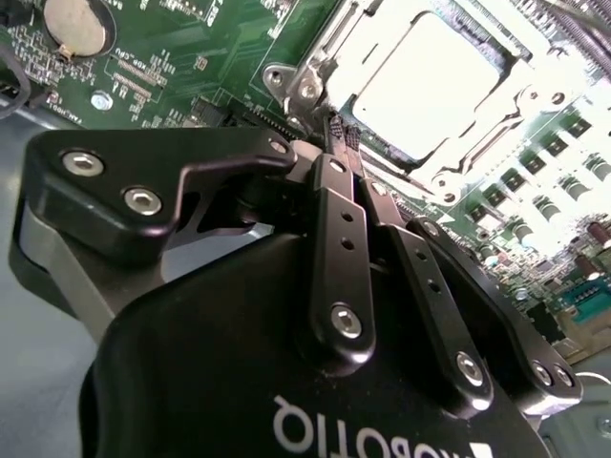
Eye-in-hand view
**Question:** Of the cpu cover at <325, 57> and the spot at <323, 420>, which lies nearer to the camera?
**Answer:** spot at <323, 420>

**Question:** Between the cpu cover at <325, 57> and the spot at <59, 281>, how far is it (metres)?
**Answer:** 0.107

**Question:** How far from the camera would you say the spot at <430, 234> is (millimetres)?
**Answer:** 125

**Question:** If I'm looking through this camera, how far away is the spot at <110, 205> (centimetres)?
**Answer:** 7.1

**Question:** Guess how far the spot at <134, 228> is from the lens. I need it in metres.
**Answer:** 0.071

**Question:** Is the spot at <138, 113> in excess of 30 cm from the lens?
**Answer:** No.

